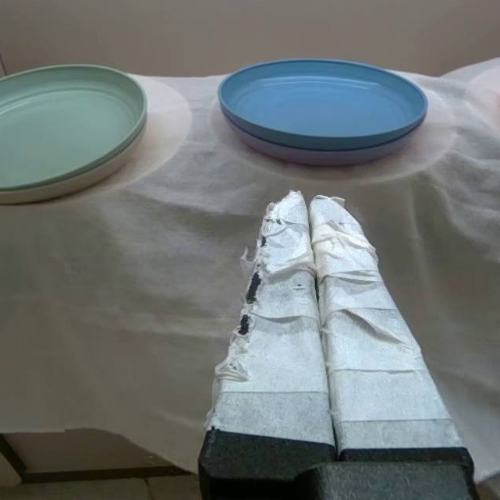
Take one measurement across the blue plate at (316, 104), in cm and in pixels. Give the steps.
Real span ≈ 19.3 cm
Edges: (221, 104), (427, 104)
Span in pixels = 427 − 221 = 206 px
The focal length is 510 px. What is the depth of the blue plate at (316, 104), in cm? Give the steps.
Distance = focal length × real span ÷ span in pixels = 510 × 19.3 ÷ 206 = 47.8 cm
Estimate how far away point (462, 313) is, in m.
0.463
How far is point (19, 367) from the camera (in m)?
0.452
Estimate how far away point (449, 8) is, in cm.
64.9
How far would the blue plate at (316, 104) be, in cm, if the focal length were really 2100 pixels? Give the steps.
Distance = focal length × real span ÷ span in pixels = 2100 × 19.3 ÷ 206 = 196.7 cm
